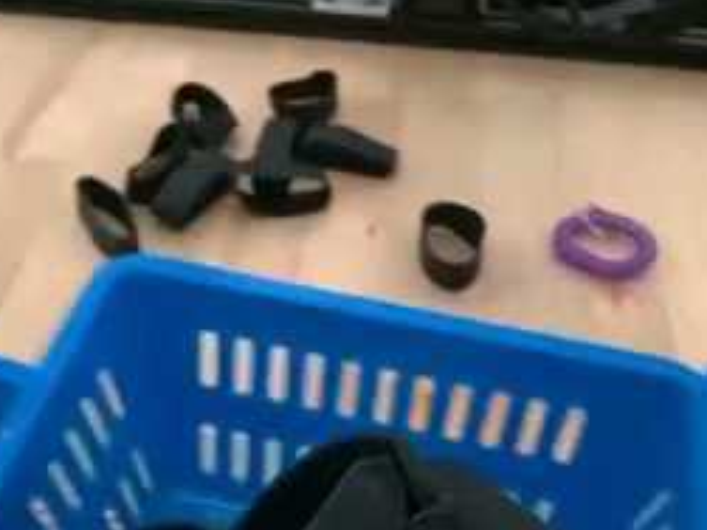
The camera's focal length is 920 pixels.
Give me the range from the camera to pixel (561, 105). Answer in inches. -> Around 22.9 inches.
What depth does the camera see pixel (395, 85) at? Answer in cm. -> Around 58.8 centimetres.
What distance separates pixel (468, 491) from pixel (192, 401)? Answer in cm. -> Around 10.0 centimetres.
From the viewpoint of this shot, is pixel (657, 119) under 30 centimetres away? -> No.
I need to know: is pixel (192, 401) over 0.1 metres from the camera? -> Yes.
